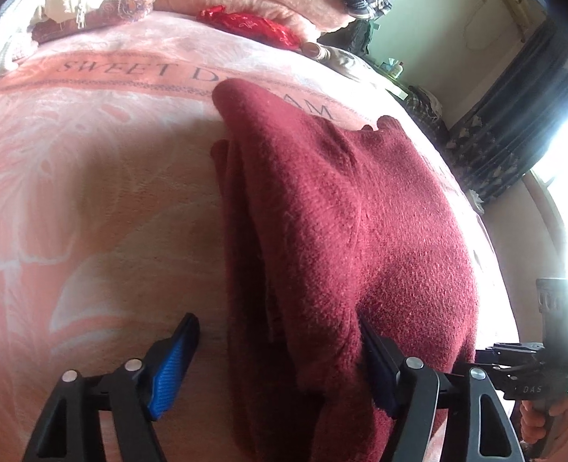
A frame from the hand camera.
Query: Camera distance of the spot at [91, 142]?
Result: 136 mm
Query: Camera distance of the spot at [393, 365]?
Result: 71 mm
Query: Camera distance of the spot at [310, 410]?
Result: 87 mm
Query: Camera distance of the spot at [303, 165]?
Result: 106 mm
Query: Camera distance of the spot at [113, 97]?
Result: 171 mm
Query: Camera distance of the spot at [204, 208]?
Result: 152 mm
